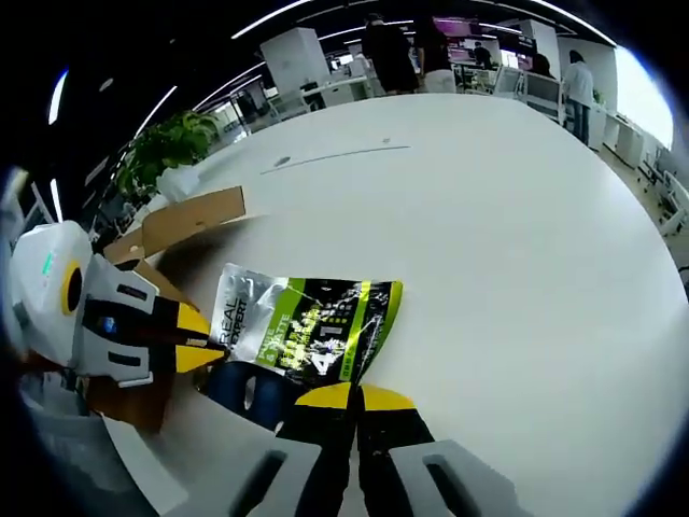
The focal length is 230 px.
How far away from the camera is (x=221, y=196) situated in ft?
0.729

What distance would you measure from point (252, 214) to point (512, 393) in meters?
0.349

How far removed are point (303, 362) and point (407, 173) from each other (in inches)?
9.36

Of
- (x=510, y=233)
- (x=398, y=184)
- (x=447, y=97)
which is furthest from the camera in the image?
(x=447, y=97)

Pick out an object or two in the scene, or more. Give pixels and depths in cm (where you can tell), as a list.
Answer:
- leafy plant (162,151)
- wide white counter (517,215): 17.2 cm

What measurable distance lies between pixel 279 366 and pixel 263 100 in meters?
6.201

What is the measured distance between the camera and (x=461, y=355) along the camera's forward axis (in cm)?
12.1

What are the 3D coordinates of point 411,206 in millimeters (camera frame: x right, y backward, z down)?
(57, -214, -71)

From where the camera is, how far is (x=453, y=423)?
0.098 metres

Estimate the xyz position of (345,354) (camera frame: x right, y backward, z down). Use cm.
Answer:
(-0.6, -13.6, 4.8)

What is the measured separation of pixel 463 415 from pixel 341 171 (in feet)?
1.029

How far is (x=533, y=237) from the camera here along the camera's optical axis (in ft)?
0.504

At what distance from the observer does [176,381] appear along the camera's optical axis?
158 millimetres

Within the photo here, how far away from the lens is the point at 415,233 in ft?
0.625

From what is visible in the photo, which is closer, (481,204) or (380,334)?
(380,334)

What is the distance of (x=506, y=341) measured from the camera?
11.6 cm

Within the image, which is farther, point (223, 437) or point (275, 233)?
point (275, 233)

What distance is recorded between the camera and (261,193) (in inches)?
13.23
